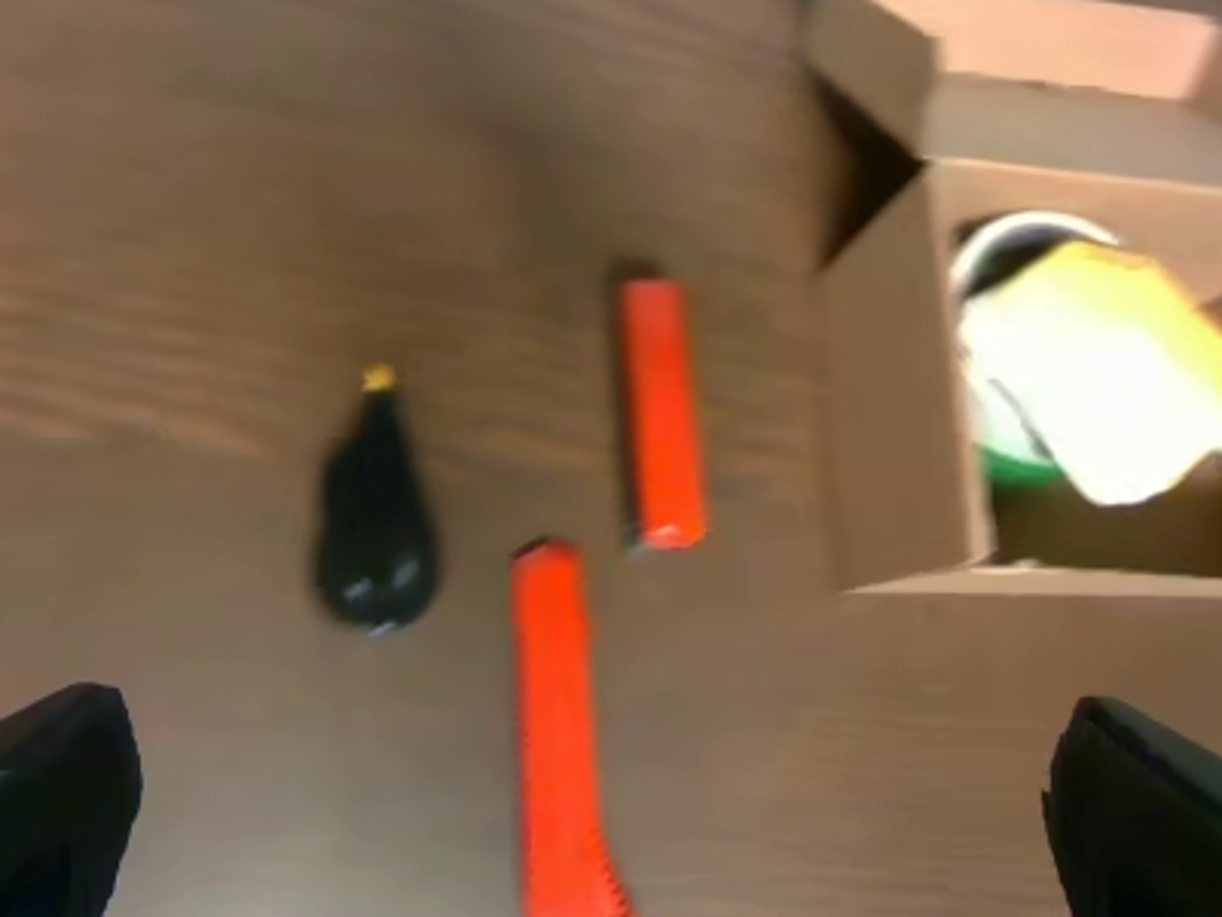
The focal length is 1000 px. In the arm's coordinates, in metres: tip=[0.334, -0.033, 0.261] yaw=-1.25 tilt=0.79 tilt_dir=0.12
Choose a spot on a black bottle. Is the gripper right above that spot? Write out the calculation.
Black bottle: pixel (371, 530)
Where the gripper would land: (432, 725)
Error right in the picture ~ -0.025 m
Error up in the picture ~ 0.064 m
Picture right, in the arm's axes = (cos(yaw), sin(yaw)) = (cos(-1.25), sin(-1.25)) = (0.315, -0.949)
Picture up, in the arm's axes = (-sin(yaw), cos(yaw)) = (0.949, 0.315)
Move = error right * picture right + error up * picture up = -0.025 * (0.315, -0.949) + 0.064 * (0.949, 0.315) = (0.053, 0.044) m
Goal = tip + move = (0.334, -0.033) + (0.053, 0.044) = (0.387, 0.011) m
Distance to move = sqrt(0.053**2 + 0.044**2) = 0.069 m
Lined up (within 0.02 m)? 0.069 >= 0.02, so no
